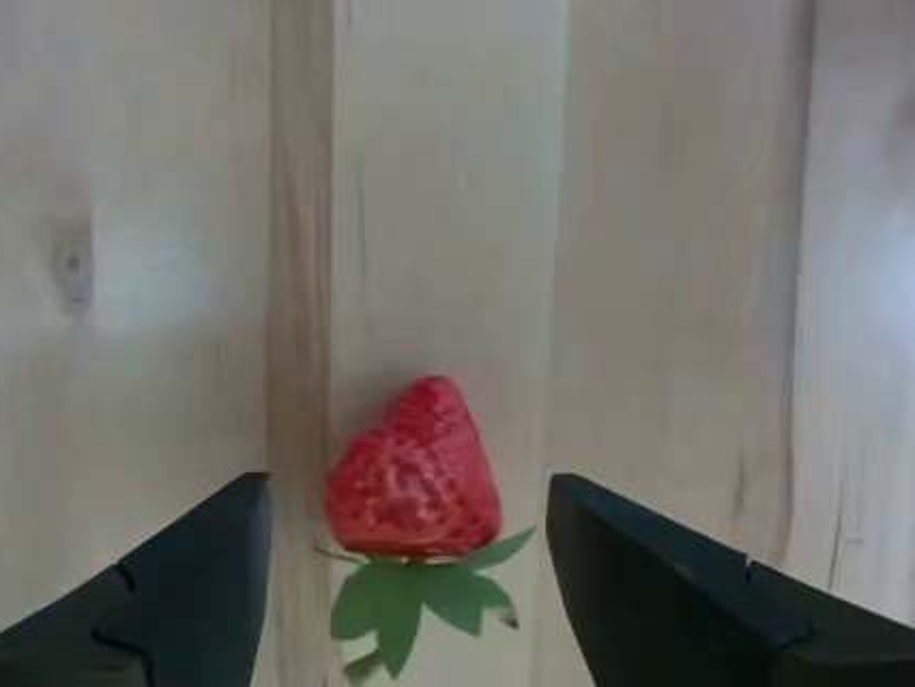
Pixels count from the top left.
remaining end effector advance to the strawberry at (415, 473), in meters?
0.011 meters.
